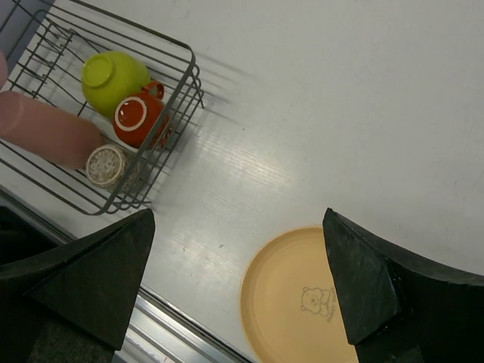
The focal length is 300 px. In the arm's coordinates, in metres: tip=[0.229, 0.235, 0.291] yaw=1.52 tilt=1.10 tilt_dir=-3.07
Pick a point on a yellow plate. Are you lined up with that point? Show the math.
Yellow plate: at (290, 308)
Where the gripper would land if lowered vertically: (291, 234)
Error right in the image ~ -0.006 m
Error up in the image ~ -0.097 m
Image right, in the arm's axes = (cos(yaw), sin(yaw)) = (cos(1.52), sin(1.52)) = (0.051, 0.999)
Image up, in the arm's axes = (-sin(yaw), cos(yaw)) = (-0.999, 0.051)
Move = error right * image right + error up * image up = -0.006 * (0.051, 0.999) + (-0.097) * (-0.999, 0.051) = (0.097, -0.011) m
Target = tip + move = (0.229, 0.235) + (0.097, -0.011) = (0.326, 0.224) m
Distance to move = sqrt(0.097**2 + (-0.011)**2) = 0.098 m
Lined up (within 0.02 m)? 0.098 >= 0.02, so no
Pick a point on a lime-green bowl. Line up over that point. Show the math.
Lime-green bowl: at (113, 76)
Where the gripper would land if lowered vertically: (291, 234)
Error right in the image ~ -0.245 m
Error up in the image ~ 0.226 m
Image right, in the arm's axes = (cos(yaw), sin(yaw)) = (cos(1.52), sin(1.52)) = (0.051, 0.999)
Image up, in the arm's axes = (-sin(yaw), cos(yaw)) = (-0.999, 0.051)
Move = error right * image right + error up * image up = -0.245 * (0.051, 0.999) + 0.226 * (-0.999, 0.051) = (-0.238, -0.233) m
Target = tip + move = (0.229, 0.235) + (-0.238, -0.233) = (-0.009, 0.002) m
Distance to move = sqrt((-0.238)**2 + (-0.233)**2) = 0.333 m
Lined up already (within 0.02 m)? 0.333 >= 0.02, so no
